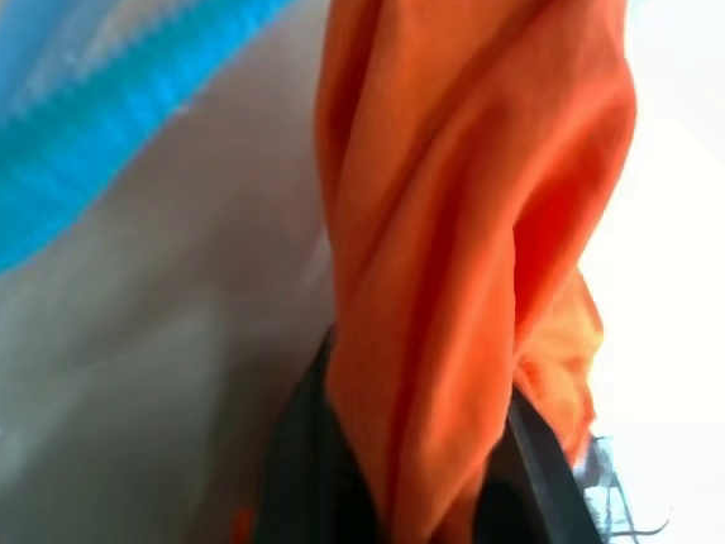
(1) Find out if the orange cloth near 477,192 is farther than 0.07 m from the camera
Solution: no
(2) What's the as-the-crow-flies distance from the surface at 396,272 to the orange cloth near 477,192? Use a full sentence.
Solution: A string stretched from the surface at 396,272 to the orange cloth near 477,192 would measure 0.013 m.
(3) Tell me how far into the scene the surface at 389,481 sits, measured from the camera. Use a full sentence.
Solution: The estimated depth of the surface at 389,481 from the camera is 0.057 m.
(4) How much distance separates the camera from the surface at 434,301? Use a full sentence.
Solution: From where the picture was taken, the surface at 434,301 is about 0.057 m away.
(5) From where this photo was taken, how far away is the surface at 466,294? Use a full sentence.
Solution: The distance from the camera to the surface at 466,294 is 0.056 m.
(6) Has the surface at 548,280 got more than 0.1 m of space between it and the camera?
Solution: no
